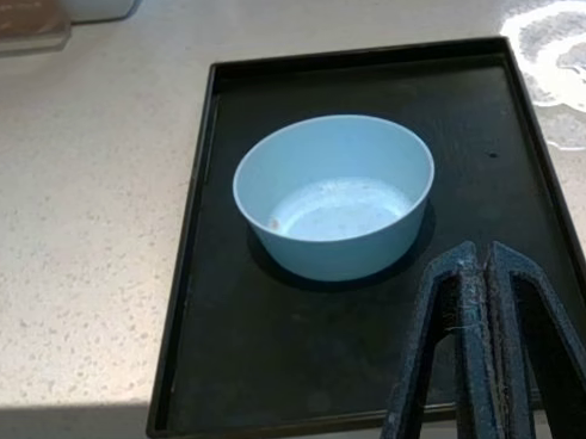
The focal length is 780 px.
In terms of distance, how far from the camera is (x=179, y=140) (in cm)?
62.4

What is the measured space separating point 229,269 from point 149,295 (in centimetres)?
5.1

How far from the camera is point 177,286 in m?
0.469

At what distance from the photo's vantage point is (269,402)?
409 mm

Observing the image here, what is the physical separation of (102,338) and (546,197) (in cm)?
29.5

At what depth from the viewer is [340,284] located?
1.542ft

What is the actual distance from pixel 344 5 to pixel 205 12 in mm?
130

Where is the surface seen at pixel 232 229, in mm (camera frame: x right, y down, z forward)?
(-38, 8, 523)

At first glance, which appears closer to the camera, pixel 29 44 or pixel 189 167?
pixel 189 167

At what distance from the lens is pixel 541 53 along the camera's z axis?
0.657 meters

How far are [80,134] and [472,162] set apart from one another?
0.307m

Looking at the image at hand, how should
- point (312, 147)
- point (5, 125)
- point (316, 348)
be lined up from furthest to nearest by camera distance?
point (5, 125) → point (312, 147) → point (316, 348)

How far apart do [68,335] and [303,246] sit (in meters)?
0.155

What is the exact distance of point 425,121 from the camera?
23.08 inches

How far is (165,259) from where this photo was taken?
51.9cm

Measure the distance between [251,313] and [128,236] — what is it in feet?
0.405

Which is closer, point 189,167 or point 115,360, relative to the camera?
point 115,360

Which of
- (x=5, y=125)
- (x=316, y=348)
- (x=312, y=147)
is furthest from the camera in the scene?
(x=5, y=125)

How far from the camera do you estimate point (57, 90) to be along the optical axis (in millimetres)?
704

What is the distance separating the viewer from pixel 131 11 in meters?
0.795

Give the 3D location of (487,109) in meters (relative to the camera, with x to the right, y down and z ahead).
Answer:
(0.148, -0.083, 0.590)

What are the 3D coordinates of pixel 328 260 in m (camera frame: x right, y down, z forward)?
(0.021, 0.024, 0.447)
